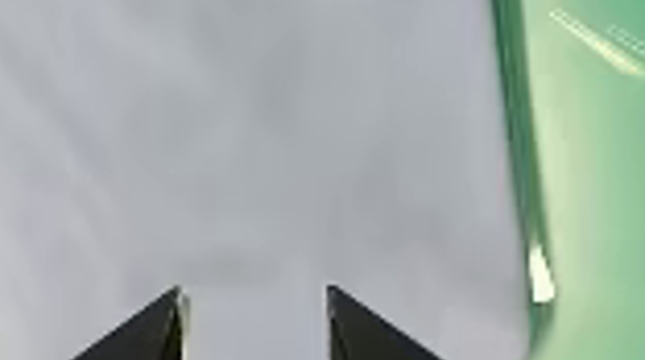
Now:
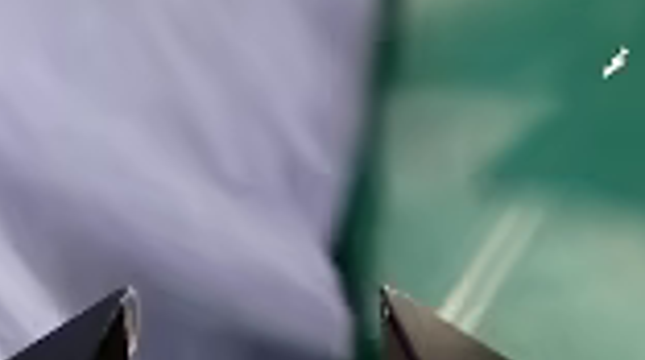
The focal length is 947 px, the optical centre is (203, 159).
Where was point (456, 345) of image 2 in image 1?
on the gripper
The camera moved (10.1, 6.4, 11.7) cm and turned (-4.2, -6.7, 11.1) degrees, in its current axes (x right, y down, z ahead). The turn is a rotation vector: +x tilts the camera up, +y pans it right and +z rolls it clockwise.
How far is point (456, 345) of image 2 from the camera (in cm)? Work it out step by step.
Same point in image 1: it moves with the camera, so can't triangulate
Depth by eye ≈ 13.1 cm
